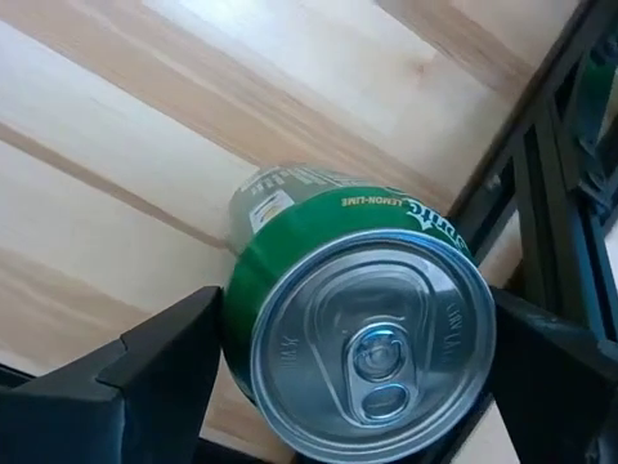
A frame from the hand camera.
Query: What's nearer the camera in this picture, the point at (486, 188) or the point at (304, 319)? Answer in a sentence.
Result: Weighing the point at (486, 188) against the point at (304, 319) for camera distance, the nearer is the point at (304, 319).
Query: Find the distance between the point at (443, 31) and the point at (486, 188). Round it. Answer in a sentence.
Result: The real-world distance between the point at (443, 31) and the point at (486, 188) is approximately 3 inches.
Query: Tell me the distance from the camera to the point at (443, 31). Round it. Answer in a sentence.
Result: Along the camera's viewing axis, the point at (443, 31) is 7 inches out.
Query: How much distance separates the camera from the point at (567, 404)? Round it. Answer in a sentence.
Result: From the lens, the point at (567, 404) is about 3 inches away.
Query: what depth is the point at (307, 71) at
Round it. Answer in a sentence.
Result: The distance from the camera to the point at (307, 71) comes out to 7 inches.
